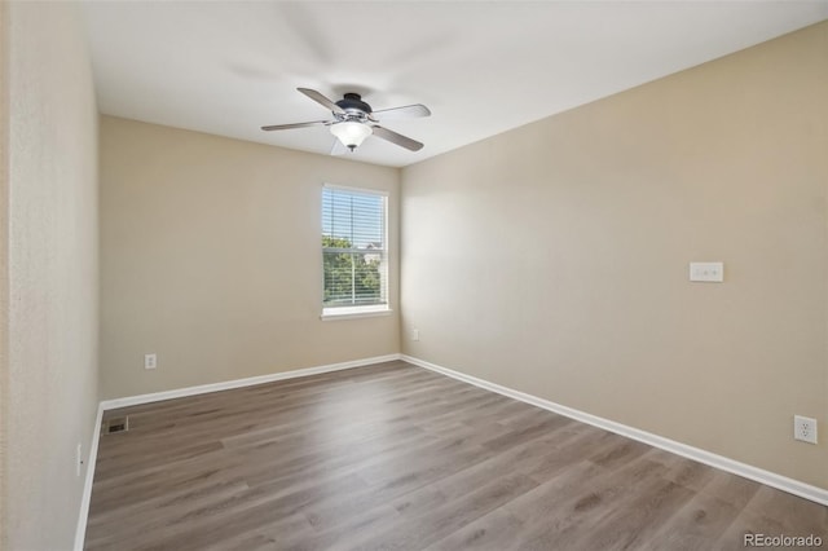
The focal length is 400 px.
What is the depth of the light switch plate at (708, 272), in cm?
252.5
